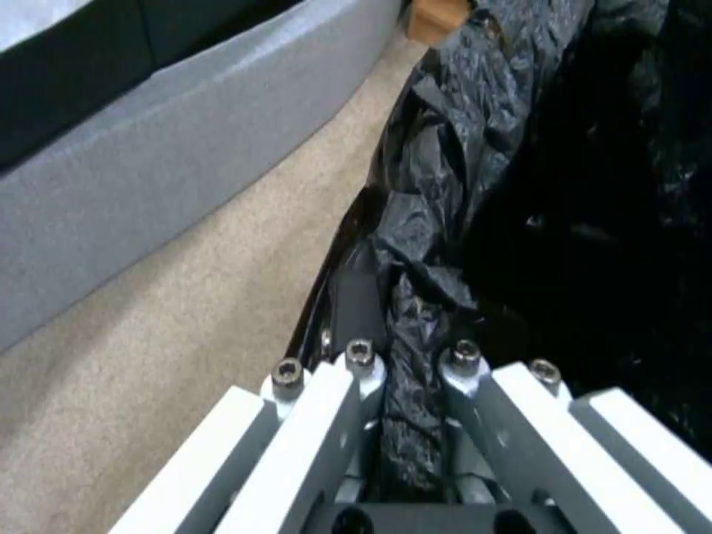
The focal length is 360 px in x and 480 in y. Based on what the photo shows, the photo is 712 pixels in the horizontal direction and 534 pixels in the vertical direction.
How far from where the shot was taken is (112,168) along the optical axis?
437 mm

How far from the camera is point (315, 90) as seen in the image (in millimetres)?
667

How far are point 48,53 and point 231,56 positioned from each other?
8.30 inches

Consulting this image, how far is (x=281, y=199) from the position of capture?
2.108 ft

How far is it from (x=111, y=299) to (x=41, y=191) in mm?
153

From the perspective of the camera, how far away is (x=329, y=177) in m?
0.686

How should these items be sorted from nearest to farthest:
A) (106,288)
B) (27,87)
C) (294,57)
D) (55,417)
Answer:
(27,87), (55,417), (106,288), (294,57)

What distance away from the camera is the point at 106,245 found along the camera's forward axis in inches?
19.08

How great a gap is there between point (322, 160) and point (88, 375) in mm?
453

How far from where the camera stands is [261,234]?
0.602 m

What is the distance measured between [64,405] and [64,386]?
0.065 feet

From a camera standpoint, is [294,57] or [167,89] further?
[294,57]

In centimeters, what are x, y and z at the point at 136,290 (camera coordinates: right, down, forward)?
(-31.7, 2.5, 52.2)

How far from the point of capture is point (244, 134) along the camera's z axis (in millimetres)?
572

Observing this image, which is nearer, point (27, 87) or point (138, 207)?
point (27, 87)

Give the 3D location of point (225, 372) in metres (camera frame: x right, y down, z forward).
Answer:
(-0.174, 0.107, 0.486)

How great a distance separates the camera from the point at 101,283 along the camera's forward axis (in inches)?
20.14
